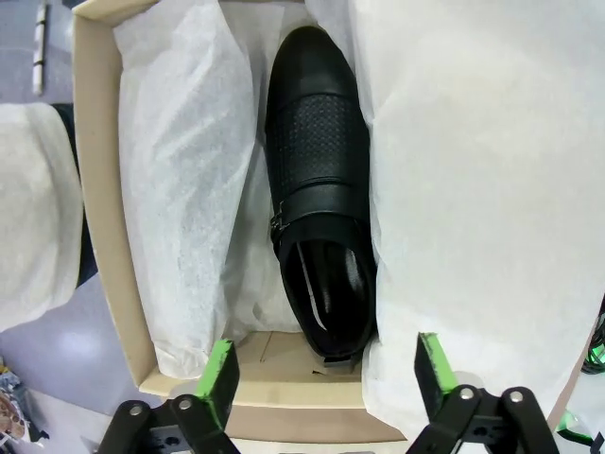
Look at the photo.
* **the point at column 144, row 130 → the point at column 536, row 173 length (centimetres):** 24.5
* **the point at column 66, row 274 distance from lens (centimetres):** 41.6
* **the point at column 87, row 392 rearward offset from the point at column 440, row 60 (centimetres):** 130.0
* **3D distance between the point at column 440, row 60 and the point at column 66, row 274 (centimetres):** 49.9
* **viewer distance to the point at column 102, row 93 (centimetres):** 20.1
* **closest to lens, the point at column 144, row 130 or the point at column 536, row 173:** point at column 536, row 173
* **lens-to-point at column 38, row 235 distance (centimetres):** 34.7
